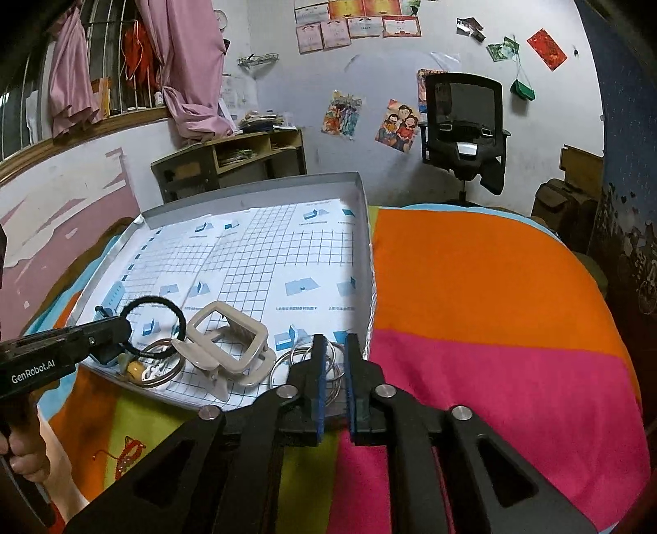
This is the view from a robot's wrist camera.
Given pixel (331, 75) and pixel (287, 408), return the one farther from the camera.
A: pixel (287, 408)
B: pixel (331, 75)

B

Given pixel (219, 373) and pixel (500, 291), return the one farther from the camera.
A: pixel (219, 373)
B: pixel (500, 291)

B

Given pixel (447, 256) and pixel (194, 405), return the one farther from the camera.
A: pixel (447, 256)
B: pixel (194, 405)

A

From the viewpoint of this shot, is pixel (479, 198) under 3900 mm away?
A: No
B: Yes

B

